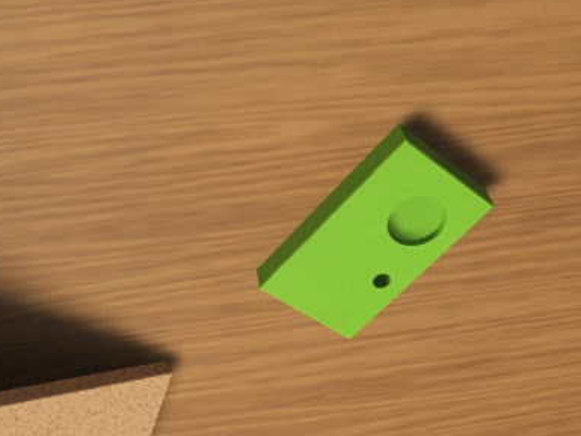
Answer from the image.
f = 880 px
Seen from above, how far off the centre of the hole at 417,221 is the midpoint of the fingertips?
9 cm

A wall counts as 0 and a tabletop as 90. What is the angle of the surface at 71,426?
66 deg

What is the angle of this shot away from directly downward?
36 deg

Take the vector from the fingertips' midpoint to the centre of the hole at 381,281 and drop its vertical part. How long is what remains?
10 cm

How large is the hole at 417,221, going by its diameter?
2 cm

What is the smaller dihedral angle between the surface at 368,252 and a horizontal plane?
0 deg

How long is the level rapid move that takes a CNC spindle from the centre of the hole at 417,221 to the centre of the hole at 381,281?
3 cm

